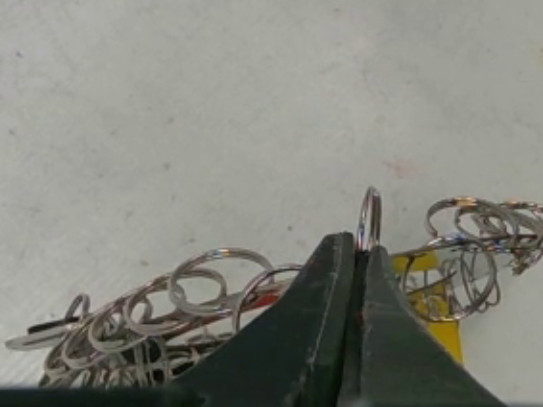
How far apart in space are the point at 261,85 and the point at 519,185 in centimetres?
12.3

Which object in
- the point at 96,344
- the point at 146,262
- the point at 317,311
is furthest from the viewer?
the point at 146,262

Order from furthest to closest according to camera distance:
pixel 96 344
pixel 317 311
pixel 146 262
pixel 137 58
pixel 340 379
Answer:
pixel 137 58 > pixel 146 262 > pixel 96 344 > pixel 317 311 > pixel 340 379

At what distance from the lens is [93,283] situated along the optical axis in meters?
0.294

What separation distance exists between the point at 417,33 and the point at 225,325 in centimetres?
16.0

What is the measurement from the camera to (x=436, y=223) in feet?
1.048

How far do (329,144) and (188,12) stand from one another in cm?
8.4

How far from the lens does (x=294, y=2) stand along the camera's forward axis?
1.116ft

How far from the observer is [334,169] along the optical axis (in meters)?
0.320

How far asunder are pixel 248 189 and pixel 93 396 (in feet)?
0.909

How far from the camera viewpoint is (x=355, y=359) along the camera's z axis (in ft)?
0.288

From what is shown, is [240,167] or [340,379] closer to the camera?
[340,379]

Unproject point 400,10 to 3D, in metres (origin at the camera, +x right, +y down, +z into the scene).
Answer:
(0.060, -0.091, 0.347)

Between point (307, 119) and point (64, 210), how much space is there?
0.104 m

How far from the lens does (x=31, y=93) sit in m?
0.312

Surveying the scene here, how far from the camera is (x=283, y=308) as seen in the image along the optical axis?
10.7cm

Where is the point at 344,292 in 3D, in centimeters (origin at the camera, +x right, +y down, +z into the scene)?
(1.1, 1.3, 11.2)

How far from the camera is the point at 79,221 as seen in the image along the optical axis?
0.983ft

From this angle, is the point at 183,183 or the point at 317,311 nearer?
the point at 317,311

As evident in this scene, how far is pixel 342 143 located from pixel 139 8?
4.09 inches

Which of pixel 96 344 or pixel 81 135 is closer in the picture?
pixel 96 344

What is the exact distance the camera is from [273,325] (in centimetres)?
10.0

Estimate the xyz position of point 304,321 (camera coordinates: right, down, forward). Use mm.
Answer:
(5, 16, 101)
